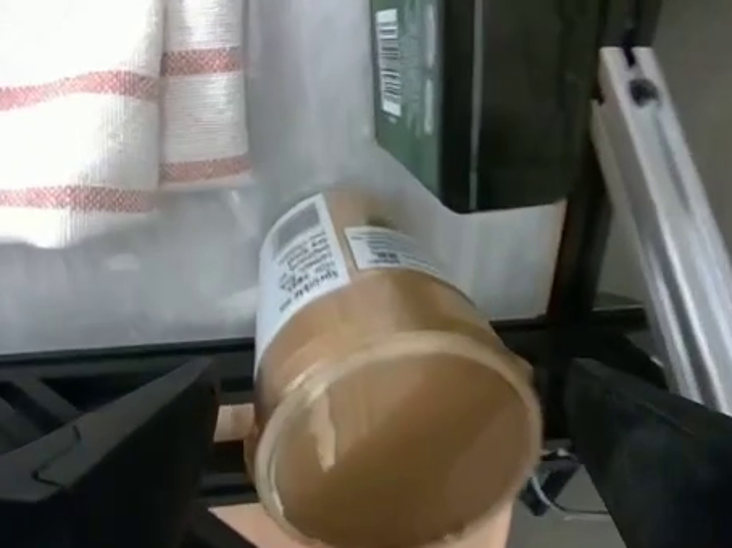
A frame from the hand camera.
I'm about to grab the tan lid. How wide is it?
approximately 6 centimetres
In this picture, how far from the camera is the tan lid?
approximately 11 centimetres
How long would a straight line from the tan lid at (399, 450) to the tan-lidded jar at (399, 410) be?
approximately 1 centimetre
